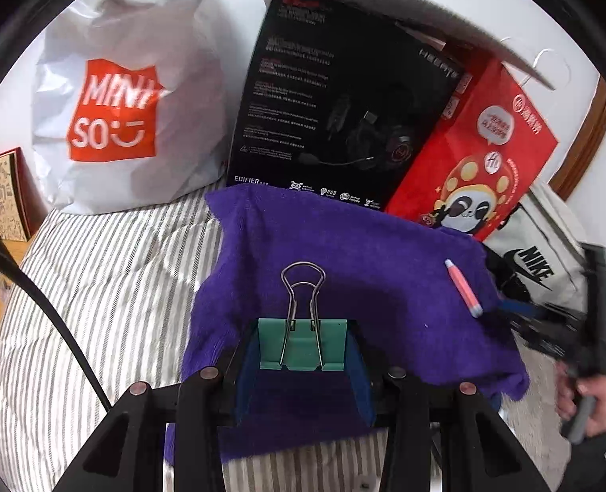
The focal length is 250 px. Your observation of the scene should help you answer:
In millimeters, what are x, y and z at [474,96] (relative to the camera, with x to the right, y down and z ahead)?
(186, -169, 180)

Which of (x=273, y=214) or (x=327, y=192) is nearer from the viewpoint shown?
(x=273, y=214)

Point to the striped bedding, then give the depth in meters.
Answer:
[107, 274], 0.160 meters

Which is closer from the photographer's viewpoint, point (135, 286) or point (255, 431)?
point (255, 431)

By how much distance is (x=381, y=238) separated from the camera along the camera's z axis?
27.1cm

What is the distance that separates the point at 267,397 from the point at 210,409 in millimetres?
93

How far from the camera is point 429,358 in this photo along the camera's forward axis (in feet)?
0.634

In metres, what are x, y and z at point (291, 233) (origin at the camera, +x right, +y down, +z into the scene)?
(-0.011, -0.012, 0.239)

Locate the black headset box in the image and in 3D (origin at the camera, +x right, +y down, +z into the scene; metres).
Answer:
[338,107], at (0.035, -0.138, 0.213)

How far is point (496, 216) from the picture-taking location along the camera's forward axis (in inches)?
12.62

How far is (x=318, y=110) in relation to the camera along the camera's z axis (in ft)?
0.703

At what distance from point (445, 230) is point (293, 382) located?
0.286 metres

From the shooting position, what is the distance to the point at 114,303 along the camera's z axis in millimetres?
148

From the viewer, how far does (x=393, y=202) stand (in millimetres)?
307

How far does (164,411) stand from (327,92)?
0.844ft

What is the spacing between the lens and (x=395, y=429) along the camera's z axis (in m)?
0.048

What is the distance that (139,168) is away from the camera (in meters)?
0.162

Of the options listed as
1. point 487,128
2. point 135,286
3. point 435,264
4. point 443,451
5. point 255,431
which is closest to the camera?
point 443,451

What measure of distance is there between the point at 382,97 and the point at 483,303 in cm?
28.5

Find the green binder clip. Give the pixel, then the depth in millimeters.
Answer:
(302, 343), 107 millimeters
